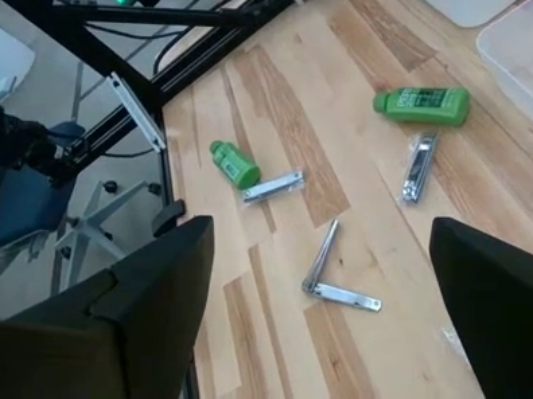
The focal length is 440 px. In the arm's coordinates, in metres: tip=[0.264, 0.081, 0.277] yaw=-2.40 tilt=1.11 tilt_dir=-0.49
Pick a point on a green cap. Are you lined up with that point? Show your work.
Green cap: at (381, 98)
Spot straight below the gripper: (526, 396)
Offset right in the image ≈ -0.053 m
Offset up in the image ≈ 0.296 m
Image right, in the arm's axes = (cos(yaw), sin(yaw)) = (cos(-2.40), sin(-2.40)) = (-0.737, -0.675)
Image up, in the arm's axes = (-sin(yaw), cos(yaw)) = (0.675, -0.737)
Move = offset right × image right + offset up × image up = -0.053 × (-0.737, -0.675) + 0.296 × (0.675, -0.737) = (0.239, -0.182) m
Goal = tip + move = (0.264, 0.081) + (0.239, -0.182) = (0.503, -0.101) m
Length of the move = √(0.239² + (-0.182)²) = 0.300 m
Lined up (within 0.02 m)? 0.300 ≥ 0.02, so no
